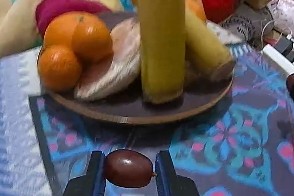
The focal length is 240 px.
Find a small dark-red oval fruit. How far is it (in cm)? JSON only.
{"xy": [128, 169], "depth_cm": 11.1}
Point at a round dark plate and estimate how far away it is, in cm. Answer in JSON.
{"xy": [201, 108], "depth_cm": 17.4}
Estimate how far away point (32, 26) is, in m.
0.388
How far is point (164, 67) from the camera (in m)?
0.173
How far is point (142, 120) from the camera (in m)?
0.163
